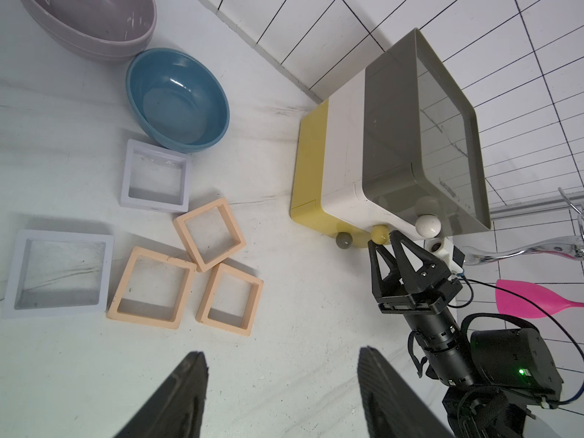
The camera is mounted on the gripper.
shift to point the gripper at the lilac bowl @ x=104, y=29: 19.7cm to the left, 14.4cm up.
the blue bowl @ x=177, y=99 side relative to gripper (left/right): Left.
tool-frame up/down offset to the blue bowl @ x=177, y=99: 7.5cm up.
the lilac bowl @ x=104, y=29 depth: 28.4cm.
